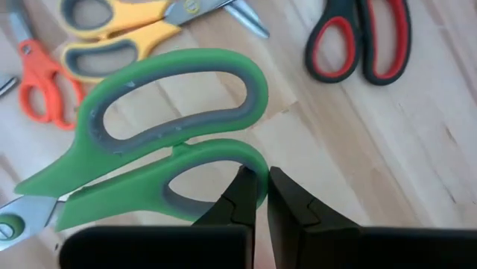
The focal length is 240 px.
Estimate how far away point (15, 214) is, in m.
0.096
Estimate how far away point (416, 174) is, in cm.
20.6
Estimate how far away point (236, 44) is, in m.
0.192
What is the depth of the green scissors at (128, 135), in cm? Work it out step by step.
Physical size ≈ 5.4 cm
Edge pixels: (119, 71), (140, 209)
Apparent size = √((140 − 119)² + (209 − 71)²) = 140 px
Depth = focal length × physical size / apparent size = 240 × 5.4 / 140 = 9.3 cm
